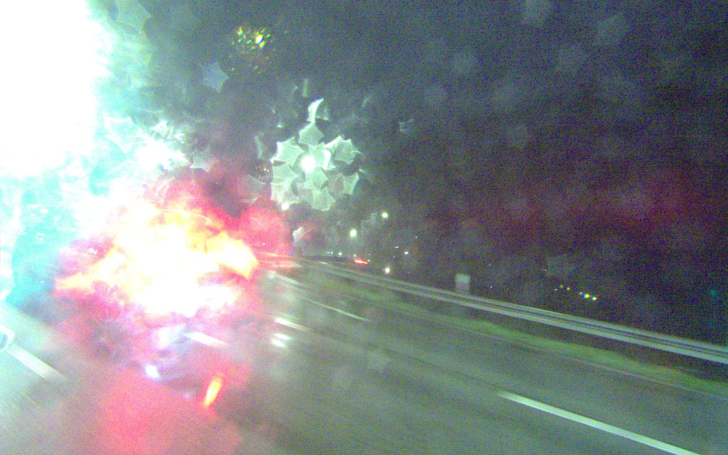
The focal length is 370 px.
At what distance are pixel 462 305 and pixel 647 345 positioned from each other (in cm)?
386

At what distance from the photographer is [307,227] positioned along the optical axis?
2882 centimetres

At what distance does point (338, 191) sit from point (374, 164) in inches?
246

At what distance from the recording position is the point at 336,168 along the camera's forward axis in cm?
3476

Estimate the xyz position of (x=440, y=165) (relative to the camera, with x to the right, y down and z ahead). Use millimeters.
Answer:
(3662, -3403, 18255)

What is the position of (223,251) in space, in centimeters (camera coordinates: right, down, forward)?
(-195, 18, 515)

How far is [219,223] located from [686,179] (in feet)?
108

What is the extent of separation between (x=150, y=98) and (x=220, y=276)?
2.51 metres

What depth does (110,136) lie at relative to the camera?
16.2 meters

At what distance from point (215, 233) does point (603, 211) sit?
2148 cm

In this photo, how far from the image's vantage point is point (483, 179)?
20412 millimetres

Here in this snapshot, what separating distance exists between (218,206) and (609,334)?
7.84 metres

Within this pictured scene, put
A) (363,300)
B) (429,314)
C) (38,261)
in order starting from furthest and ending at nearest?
(363,300) > (429,314) > (38,261)

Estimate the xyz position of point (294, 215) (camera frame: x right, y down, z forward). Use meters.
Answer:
(-5.39, -1.61, 28.51)

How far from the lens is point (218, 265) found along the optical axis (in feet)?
16.7

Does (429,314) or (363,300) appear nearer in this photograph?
(429,314)

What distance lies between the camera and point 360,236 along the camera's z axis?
26.4 m

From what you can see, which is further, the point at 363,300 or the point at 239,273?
the point at 363,300

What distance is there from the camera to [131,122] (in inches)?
652

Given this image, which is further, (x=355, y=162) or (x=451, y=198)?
(x=355, y=162)

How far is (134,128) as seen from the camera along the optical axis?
16.6 metres

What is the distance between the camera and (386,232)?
2894cm

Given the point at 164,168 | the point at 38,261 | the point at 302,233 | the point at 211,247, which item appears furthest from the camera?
the point at 302,233
